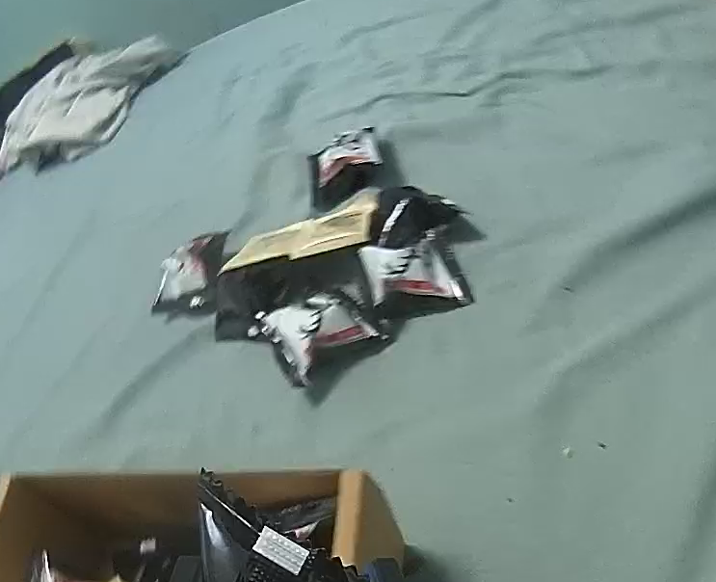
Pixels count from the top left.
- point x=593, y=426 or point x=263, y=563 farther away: Point x=593, y=426.
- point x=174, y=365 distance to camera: 35.9 cm.
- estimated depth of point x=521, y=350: 28.9 cm.
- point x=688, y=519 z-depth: 20.2 cm.
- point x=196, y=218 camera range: 47.9 cm.
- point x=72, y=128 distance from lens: 72.7 cm.
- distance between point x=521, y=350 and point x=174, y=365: 21.0 cm.
